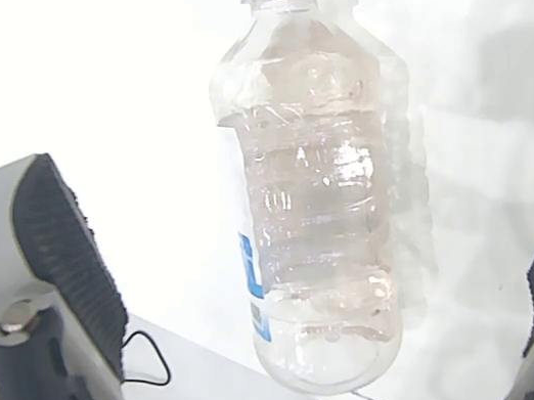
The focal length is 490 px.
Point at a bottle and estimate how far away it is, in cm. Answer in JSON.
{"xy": [297, 90], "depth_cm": 17.0}
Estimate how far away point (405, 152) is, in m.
0.221
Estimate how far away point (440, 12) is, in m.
0.198
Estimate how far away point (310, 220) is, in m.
0.182
